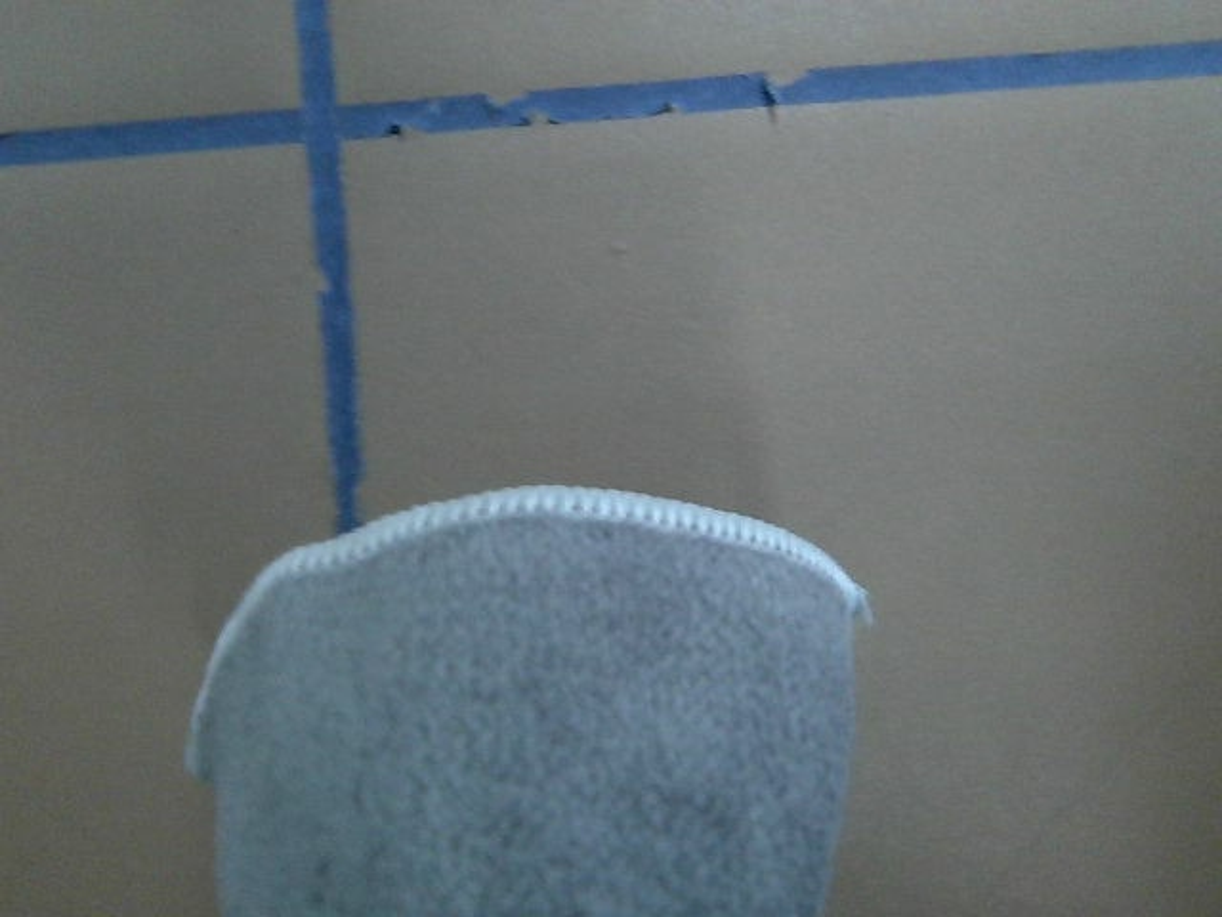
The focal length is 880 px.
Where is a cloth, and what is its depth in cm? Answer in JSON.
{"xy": [524, 702], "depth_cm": 12.7}
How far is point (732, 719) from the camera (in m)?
0.134
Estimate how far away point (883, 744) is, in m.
0.256
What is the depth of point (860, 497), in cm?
25.9
